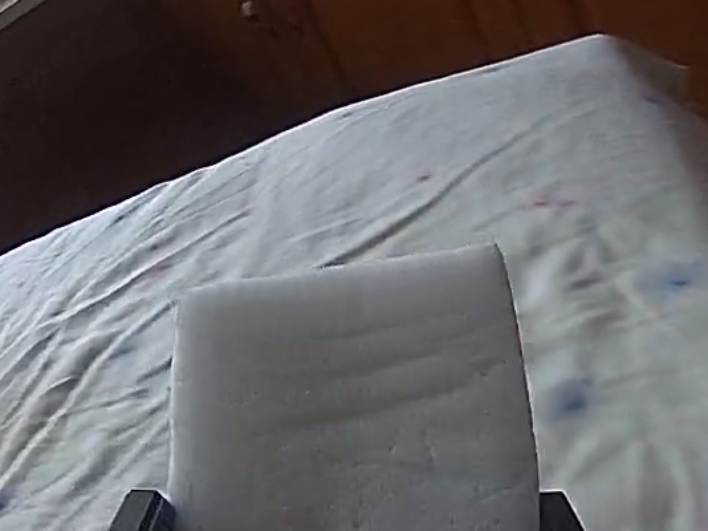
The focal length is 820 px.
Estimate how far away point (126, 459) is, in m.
0.333
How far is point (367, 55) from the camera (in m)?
1.128
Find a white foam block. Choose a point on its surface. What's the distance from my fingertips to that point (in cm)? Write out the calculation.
Where the fingertips would meet: pixel (345, 523), depth ≈ 12.9 cm
White foam block: pixel (355, 438), depth ≈ 11.5 cm
Ahead = object depth - fingertip depth = 11.5 - 12.9 = -1.4 cm
Right of the fingertips ≈ 0.1 cm
Down from the fingertips ≈ -1.7 cm
Distance = √(ahead² + right² + down²) = √((-1.4)² + 0.1² + (-1.7)²) = 2.2 cm
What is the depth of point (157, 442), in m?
0.333
